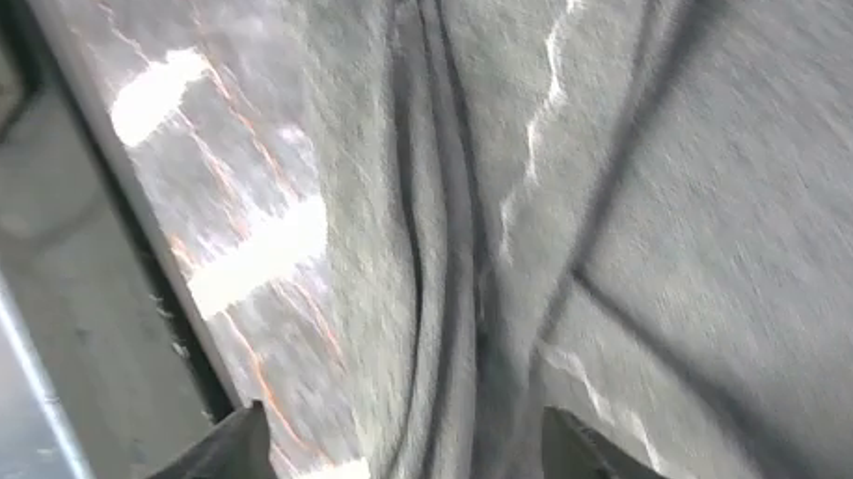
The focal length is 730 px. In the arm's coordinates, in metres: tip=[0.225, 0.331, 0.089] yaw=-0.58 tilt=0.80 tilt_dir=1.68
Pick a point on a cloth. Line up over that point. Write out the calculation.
Cloth: at (712, 230)
Spot straight below the gripper: (542, 338)
Gap right in the image ≈ 0.041 m
Gap up in the image ≈ 0.034 m
Image right, in the arm's axes = (cos(yaw), sin(yaw)) = (cos(-0.58), sin(-0.58)) = (0.836, -0.548)
Image up, in the arm's axes = (-sin(yaw), cos(yaw)) = (0.548, 0.836)
Move = gap right * image right + gap up * image up = 0.041 * (0.836, -0.548) + 0.034 * (0.548, 0.836) = (0.053, 0.006) m
Target = tip + move = (0.225, 0.331) + (0.053, 0.006) = (0.278, 0.337) m
Length of the move = sqrt(0.053^2 + 0.006^2) = 0.053 m
Lined up already (within 0.02 m)? 0.053 >= 0.02, so no
